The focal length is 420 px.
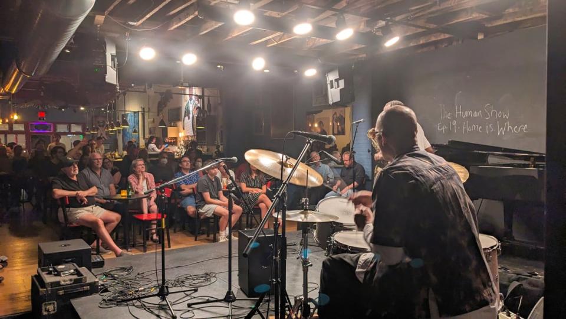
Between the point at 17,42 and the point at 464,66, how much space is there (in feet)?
19.8

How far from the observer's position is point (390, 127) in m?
1.93

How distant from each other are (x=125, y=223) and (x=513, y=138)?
5.13m

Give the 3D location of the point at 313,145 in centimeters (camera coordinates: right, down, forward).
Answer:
(64, -30, 855)

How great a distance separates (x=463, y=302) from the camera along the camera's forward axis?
176 cm

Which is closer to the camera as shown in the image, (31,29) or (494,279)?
(494,279)

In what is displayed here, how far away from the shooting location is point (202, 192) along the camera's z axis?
606cm

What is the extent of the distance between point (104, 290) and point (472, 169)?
12.8 ft

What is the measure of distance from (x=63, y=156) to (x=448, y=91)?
724 centimetres

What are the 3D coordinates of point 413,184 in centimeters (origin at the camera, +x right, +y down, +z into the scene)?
(54, 10, 173)

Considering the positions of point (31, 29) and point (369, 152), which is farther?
point (369, 152)

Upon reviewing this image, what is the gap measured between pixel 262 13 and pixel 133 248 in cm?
360

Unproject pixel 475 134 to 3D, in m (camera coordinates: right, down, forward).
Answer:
(2.62, -0.33, 5.66)

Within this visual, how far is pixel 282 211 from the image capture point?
102 inches

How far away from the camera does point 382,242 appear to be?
1738 millimetres

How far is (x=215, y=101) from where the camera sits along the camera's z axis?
12789 mm

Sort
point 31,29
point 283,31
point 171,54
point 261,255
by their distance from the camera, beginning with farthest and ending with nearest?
point 171,54 > point 283,31 > point 31,29 > point 261,255

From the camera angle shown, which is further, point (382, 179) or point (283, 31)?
point (283, 31)

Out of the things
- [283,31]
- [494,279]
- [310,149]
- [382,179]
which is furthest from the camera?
[310,149]

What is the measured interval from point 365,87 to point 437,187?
5624 millimetres

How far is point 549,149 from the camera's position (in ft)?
3.61

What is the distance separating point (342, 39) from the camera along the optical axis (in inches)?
215

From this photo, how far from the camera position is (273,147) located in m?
9.44
